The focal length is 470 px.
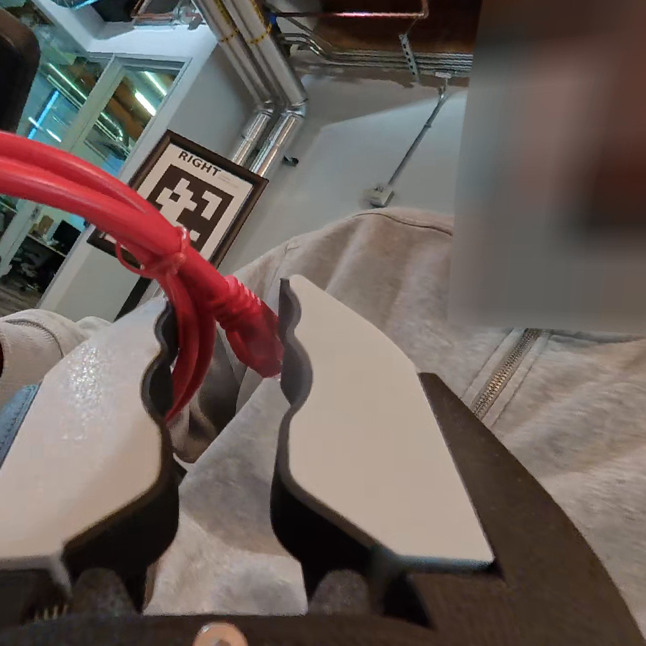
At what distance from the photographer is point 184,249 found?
0.11m

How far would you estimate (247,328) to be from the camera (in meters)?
0.12

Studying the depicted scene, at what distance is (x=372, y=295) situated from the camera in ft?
1.33

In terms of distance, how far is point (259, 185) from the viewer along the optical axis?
989 mm

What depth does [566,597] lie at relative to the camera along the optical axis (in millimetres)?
65

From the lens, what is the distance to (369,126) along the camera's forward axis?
3.22 meters

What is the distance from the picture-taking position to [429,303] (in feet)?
1.28

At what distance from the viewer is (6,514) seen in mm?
60

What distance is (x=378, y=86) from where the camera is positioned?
3320 millimetres

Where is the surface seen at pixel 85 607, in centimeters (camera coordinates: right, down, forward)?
(-2.9, 3.4, 5.2)
